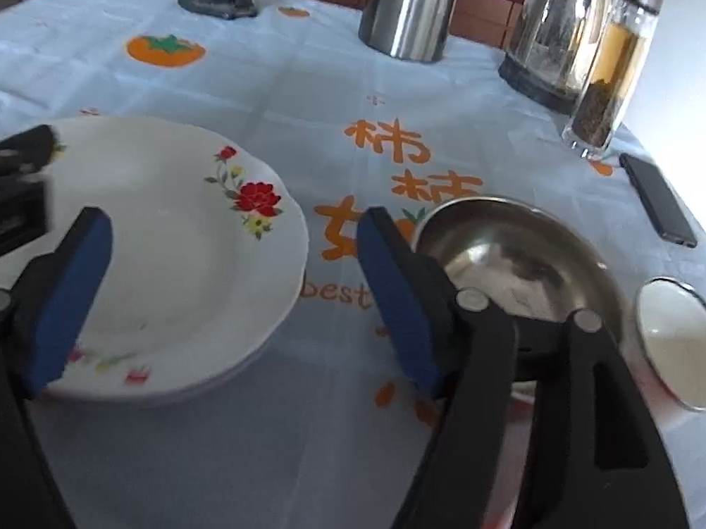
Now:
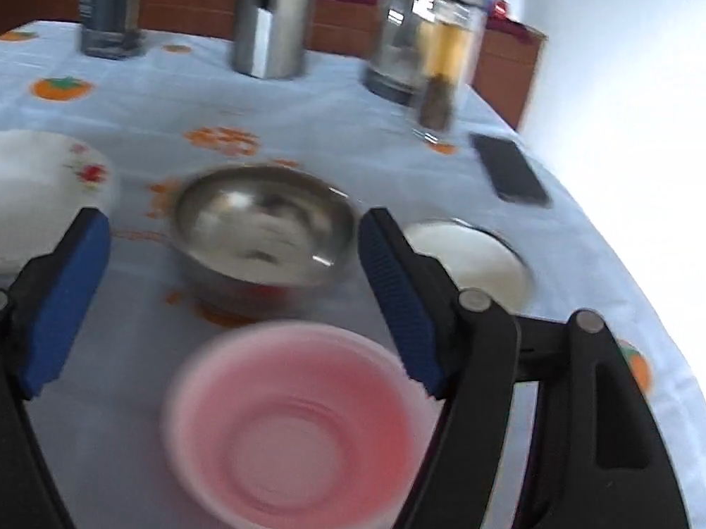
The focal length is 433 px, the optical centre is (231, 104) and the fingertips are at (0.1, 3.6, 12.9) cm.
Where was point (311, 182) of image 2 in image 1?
[561, 236]
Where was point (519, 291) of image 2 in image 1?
out of view
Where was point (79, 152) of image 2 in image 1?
[227, 158]
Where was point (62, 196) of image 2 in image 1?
[209, 230]
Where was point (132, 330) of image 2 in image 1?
[335, 451]
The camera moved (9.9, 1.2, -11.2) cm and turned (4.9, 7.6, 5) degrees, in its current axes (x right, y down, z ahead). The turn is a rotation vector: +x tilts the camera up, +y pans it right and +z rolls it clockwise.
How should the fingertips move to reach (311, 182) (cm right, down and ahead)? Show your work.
Same point in image 1: (561, 236)
Lens distortion: too large to triangulate
Estimated depth ≈ 30.4 cm
Right of the camera = (x - centre x) * depth / focal length = (311 - 231) * 30.4 / 433 = 5.6 cm
Down from the camera = (y - centre y) * depth / focal length = (182 - 104) * 30.4 / 433 = 5.5 cm
From the fingertips = (right, down, depth) - fingertips = (5.6, 5.5, 30.4) - (0.1, 3.6, 12.9) = (5.5, 1.9, 17.5) cm
Between the fingers? no
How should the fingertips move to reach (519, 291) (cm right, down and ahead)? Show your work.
Same point in image 1: out of view, so can't triangulate
Estimated depth ≈ 22.6 cm
Right of the camera ≈ 19.6 cm
Down from the camera ≈ 12.8 cm
From the fingertips = (right, down, depth) - fingertips = (19.6, 12.8, 22.6) - (0.1, 3.6, 12.9) = (19.5, 9.2, 9.7) cm
Between the fingers? no
